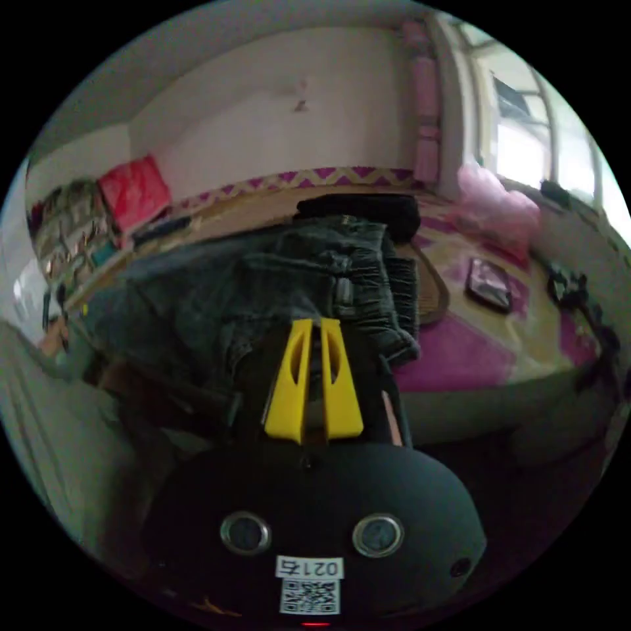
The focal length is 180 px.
(1) Looking at this photo, is the surface at 234,240 or the surface at 434,346 farther from where the picture was taken?
Solution: the surface at 234,240
(2) Quick one: depth of the surface at 404,210, in centimetres? A rough figure will do.
Solution: 46 centimeters
(3) What distance separates the surface at 199,280 from the camera, in centimetres? A rough figure will do.
Solution: 38 centimeters
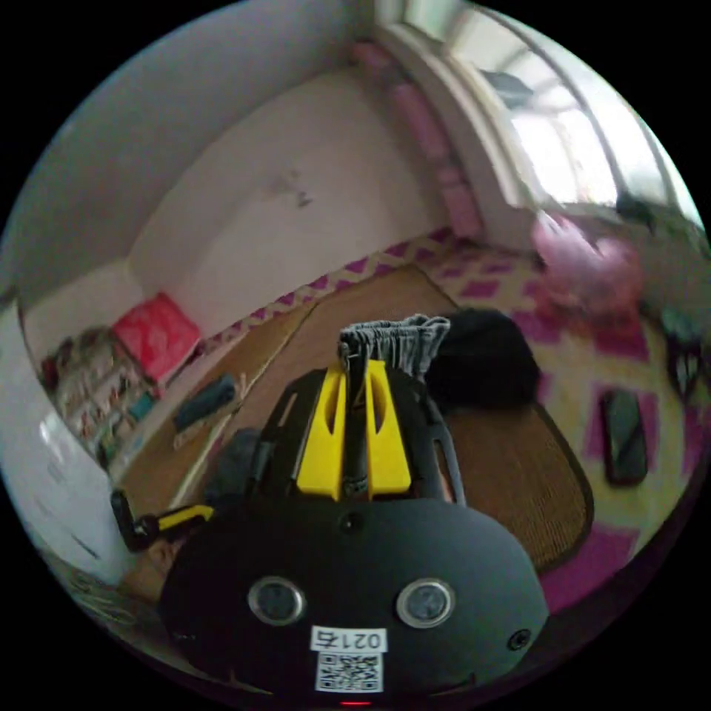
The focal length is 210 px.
(4) Looking at this photo, is the surface at 231,298 or the surface at 353,195 farther from where the picture was taken?
Solution: the surface at 231,298
(5) Quick one: depth of the surface at 366,207, in centimetres? A rough figure will do.
Solution: 162 centimeters
(6) What distance separates the surface at 399,179 from the camera, in centimetres? A rough figure will do.
Solution: 145 centimeters
